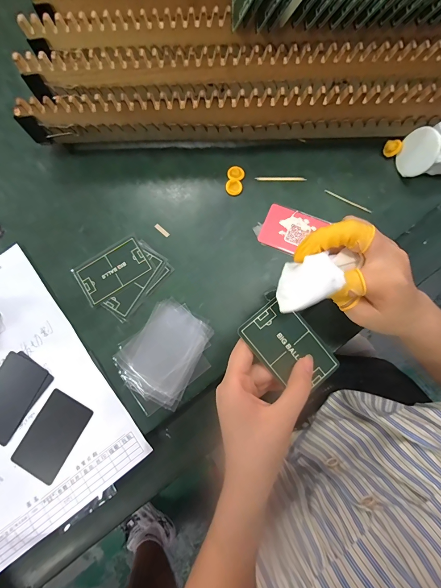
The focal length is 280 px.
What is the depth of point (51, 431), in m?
0.31
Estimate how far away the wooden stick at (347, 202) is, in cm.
35.3
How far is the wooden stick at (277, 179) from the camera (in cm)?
35.8
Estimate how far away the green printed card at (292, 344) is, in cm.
24.9
